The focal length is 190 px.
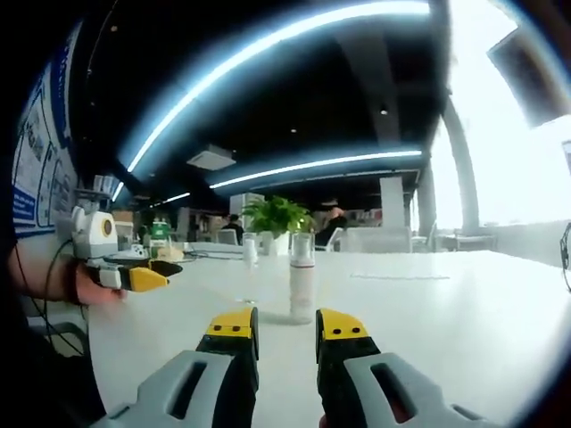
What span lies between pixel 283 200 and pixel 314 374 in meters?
0.869

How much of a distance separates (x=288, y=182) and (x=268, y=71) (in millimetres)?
3504

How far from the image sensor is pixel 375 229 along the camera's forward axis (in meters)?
1.208

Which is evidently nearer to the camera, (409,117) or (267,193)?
(409,117)

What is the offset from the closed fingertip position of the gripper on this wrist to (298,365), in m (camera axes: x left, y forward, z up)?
(0.007, 0.011, -0.080)

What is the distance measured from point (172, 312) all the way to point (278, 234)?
2.428 feet

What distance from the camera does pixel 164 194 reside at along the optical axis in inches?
199.49

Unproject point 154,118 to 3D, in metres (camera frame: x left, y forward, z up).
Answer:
(2.255, 2.113, 1.654)

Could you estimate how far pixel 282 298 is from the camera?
1.100 feet

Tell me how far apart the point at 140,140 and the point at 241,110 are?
2.202 metres

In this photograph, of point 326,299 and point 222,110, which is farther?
point 222,110

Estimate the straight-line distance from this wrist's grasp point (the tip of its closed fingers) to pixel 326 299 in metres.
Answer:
0.224

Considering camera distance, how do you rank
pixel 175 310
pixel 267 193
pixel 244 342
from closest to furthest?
pixel 244 342 < pixel 175 310 < pixel 267 193

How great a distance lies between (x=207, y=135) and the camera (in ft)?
9.959

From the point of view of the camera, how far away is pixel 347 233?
1.298 m

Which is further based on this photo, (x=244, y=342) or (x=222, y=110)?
(x=222, y=110)

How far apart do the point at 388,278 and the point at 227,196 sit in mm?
5573

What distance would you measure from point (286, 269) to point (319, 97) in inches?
98.45

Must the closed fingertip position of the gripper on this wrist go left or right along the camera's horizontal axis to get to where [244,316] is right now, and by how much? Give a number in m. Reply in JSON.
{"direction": "left", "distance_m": 0.037}

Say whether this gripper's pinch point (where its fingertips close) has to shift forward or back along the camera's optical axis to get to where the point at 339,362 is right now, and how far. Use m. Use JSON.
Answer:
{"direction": "back", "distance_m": 0.072}

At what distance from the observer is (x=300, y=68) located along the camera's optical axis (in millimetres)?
1724

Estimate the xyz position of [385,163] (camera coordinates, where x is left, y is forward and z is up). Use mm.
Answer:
(-2226, 4051, 1361)

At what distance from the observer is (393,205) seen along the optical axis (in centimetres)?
460.5

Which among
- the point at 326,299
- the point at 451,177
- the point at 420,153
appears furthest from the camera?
the point at 420,153

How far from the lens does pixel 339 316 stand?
0.292 feet

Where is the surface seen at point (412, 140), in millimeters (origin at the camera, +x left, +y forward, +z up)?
(-2316, 2921, 1550)

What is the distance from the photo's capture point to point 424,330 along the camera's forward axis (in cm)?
16.3
